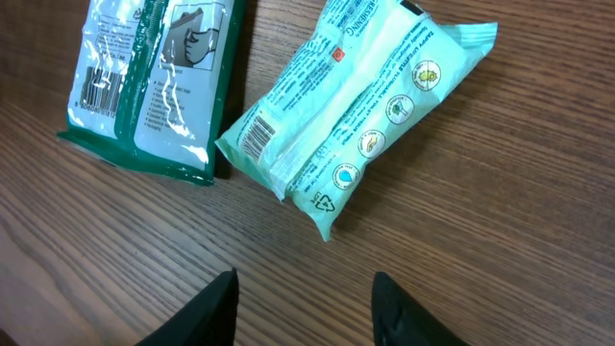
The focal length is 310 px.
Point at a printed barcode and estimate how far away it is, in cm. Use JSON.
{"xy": [261, 131], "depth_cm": 15.8}
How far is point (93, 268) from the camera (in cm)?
25.3
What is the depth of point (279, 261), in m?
0.191
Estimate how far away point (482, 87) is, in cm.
14.9
